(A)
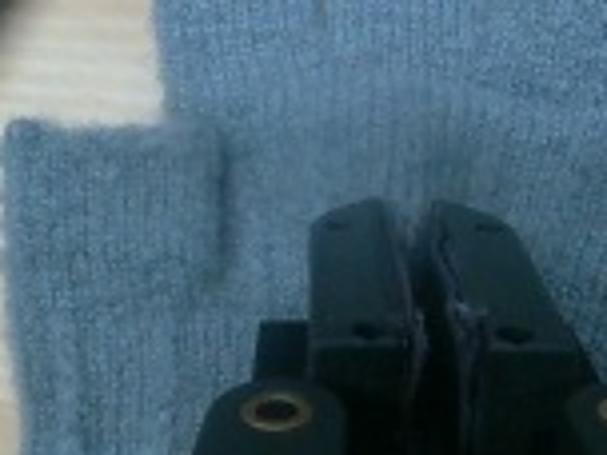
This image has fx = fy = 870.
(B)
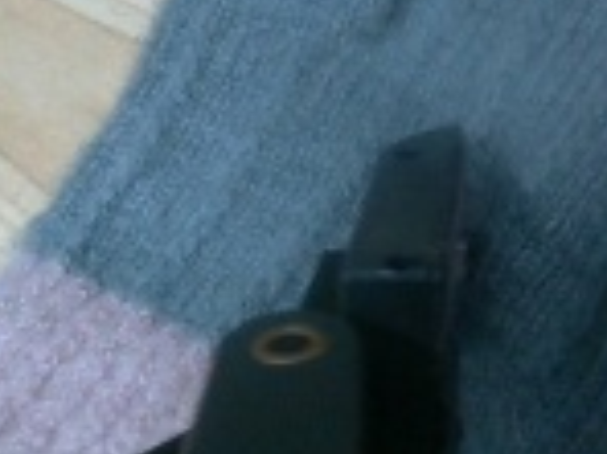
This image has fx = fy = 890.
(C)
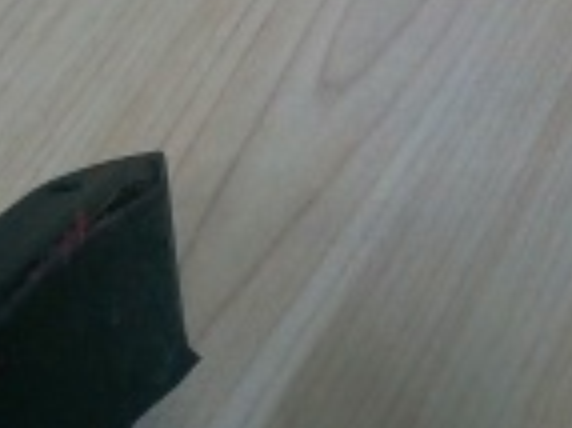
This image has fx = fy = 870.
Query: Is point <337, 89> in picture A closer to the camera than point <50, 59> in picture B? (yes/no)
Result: Yes.
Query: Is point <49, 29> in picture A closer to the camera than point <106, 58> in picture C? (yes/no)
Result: No.
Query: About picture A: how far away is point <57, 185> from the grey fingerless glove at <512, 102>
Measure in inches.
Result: 2.1
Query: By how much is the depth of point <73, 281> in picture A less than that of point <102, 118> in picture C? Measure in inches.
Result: 1.7
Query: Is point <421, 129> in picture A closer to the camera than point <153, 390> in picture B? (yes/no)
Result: Yes.
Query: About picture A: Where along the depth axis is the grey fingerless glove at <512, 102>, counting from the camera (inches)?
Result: 3.8
